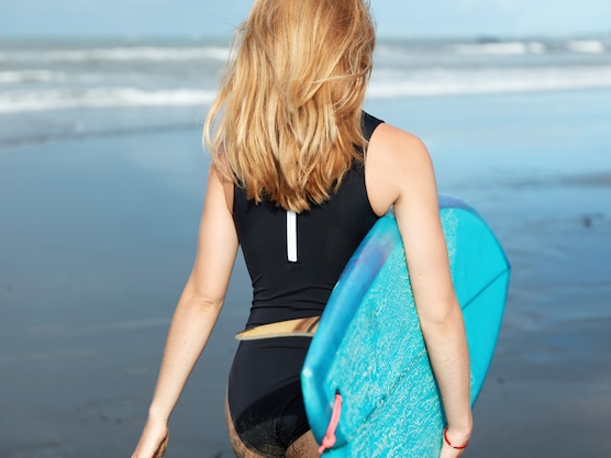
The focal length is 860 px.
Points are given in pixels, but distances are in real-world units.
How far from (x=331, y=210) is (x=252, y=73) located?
294 millimetres

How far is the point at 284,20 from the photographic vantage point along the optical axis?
155 centimetres

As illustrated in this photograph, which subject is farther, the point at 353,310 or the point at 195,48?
the point at 195,48

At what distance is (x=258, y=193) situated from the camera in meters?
1.63

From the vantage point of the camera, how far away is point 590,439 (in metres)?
3.06

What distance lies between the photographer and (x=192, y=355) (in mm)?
1783

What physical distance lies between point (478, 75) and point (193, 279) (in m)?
17.8

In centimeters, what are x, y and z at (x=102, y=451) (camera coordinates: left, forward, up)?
(73, 307, -80)

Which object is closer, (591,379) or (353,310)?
(353,310)

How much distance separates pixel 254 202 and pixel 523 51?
111 feet

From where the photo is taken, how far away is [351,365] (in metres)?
1.64

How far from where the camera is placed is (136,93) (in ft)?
47.8

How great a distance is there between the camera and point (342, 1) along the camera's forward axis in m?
1.58

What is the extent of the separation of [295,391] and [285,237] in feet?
0.95

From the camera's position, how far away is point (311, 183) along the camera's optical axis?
5.13ft

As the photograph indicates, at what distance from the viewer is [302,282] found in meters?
1.66

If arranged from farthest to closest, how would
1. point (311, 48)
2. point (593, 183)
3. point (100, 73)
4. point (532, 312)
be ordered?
1. point (100, 73)
2. point (593, 183)
3. point (532, 312)
4. point (311, 48)

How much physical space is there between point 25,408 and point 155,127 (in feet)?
24.9

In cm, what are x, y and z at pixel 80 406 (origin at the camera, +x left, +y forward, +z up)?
(90, 343, -71)

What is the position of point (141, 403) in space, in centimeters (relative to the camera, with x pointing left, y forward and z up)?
(66, 343, -70)

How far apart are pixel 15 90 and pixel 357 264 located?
47.6 feet

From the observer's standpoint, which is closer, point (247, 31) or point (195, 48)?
point (247, 31)

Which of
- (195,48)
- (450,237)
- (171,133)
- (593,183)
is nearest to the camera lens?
(450,237)
